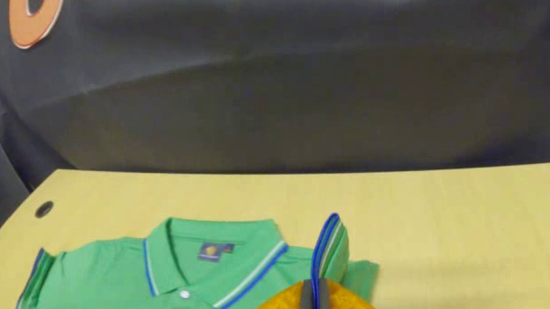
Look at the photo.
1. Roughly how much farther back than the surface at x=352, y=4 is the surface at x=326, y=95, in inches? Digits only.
2.9
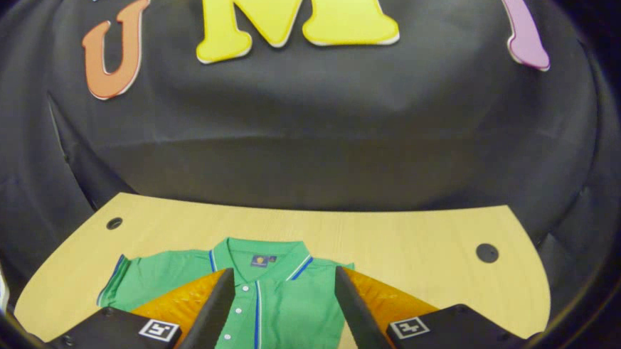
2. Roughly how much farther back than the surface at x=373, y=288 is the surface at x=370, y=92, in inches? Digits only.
8.9
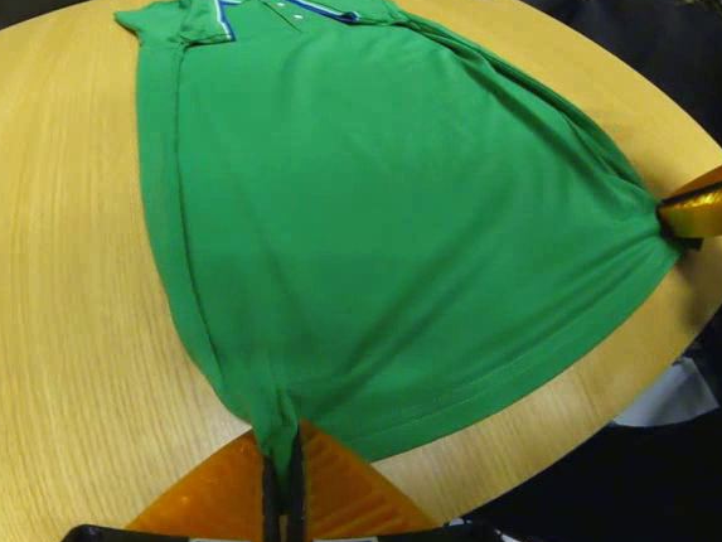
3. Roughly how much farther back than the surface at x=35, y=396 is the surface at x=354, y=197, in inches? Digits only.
3.0
